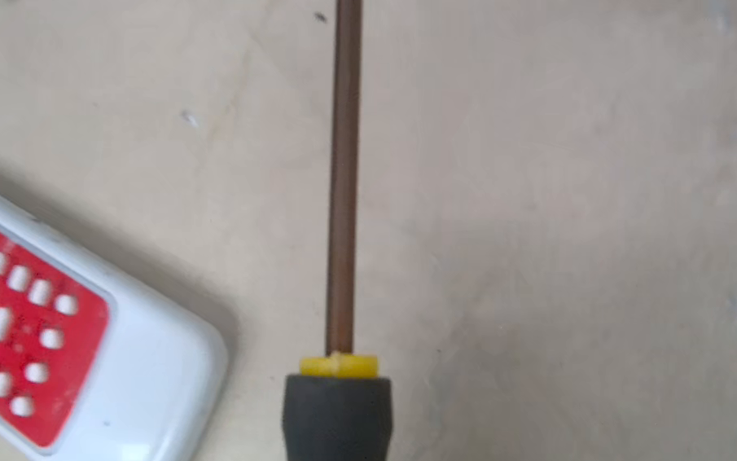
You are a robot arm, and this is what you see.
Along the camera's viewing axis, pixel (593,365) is 13 cm out.
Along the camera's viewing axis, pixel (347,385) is 8 cm out.
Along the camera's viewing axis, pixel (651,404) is 12 cm out.
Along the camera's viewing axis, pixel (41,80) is 18 cm out.
